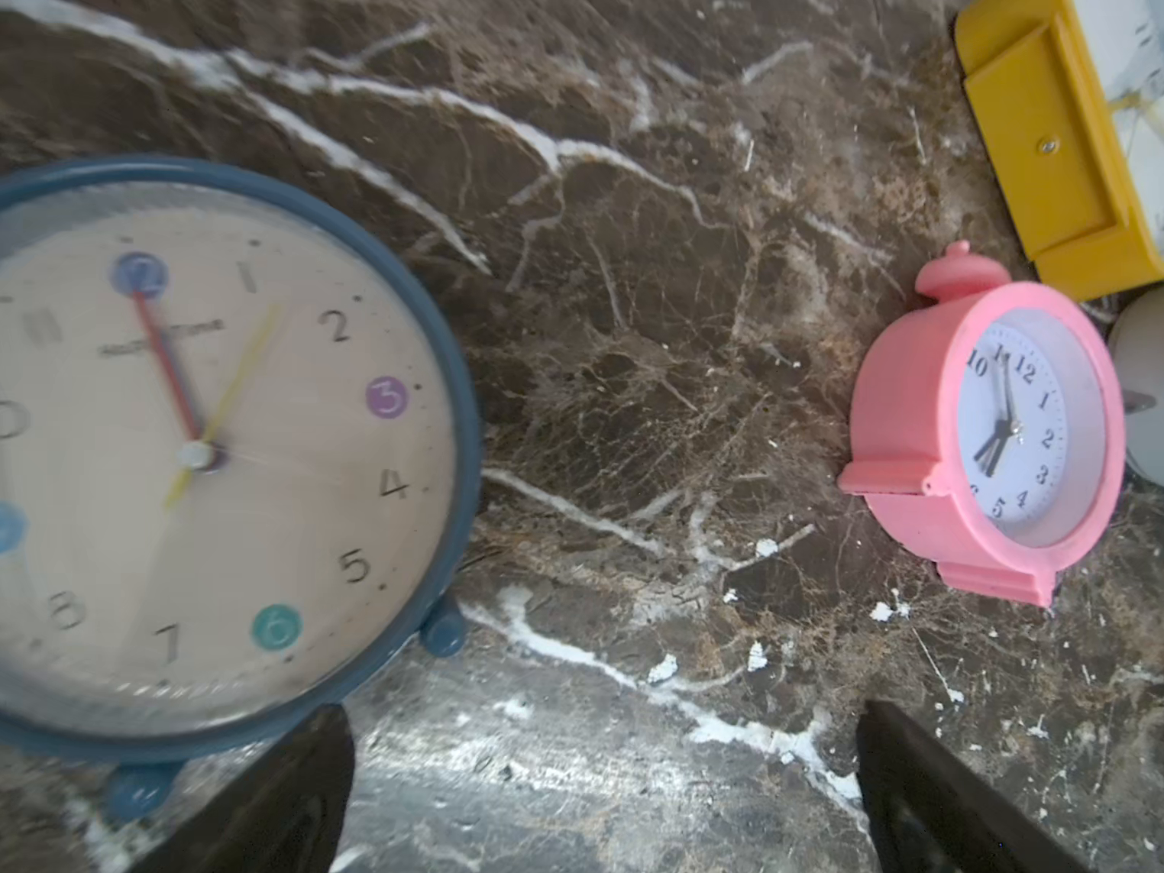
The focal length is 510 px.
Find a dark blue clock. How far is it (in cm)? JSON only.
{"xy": [170, 454], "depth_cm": 11.7}
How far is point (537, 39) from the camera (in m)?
0.179
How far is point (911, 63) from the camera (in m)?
0.234
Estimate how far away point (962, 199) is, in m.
0.241
